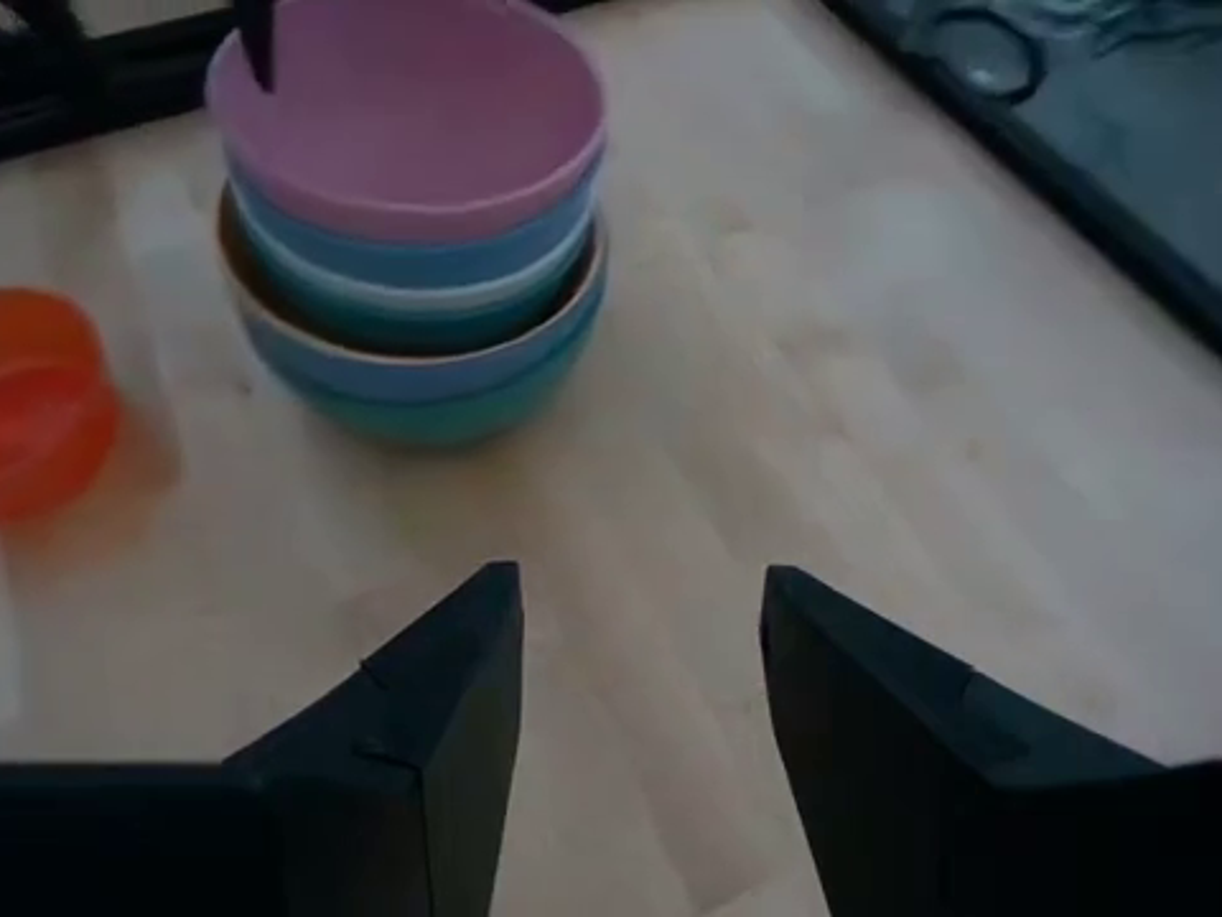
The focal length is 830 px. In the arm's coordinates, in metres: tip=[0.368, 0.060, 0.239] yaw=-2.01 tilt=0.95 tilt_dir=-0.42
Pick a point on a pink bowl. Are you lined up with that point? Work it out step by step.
Pink bowl: pixel (411, 108)
Spot straight below the gripper: (600, 871)
Gap right in the image ≈ -0.077 m
Gap up in the image ≈ 0.279 m
Image right, in the arm's axes = (cos(yaw), sin(yaw)) = (cos(-2.01), sin(-2.01)) = (-0.425, -0.905)
Image up, in the arm's axes = (-sin(yaw), cos(yaw)) = (0.905, -0.425)
Move = gap right · image right + gap up · image up = -0.077 · (-0.425, -0.905) + 0.279 · (0.905, -0.425) = (0.285, -0.049) m
New position = tip + move = (0.368, 0.060) + (0.285, -0.049) = (0.653, 0.011) m
Length of the move = √(0.285² + (-0.049)²) = 0.289 m
Lined up (within 0.02 m)? 0.289 ≥ 0.02, so no
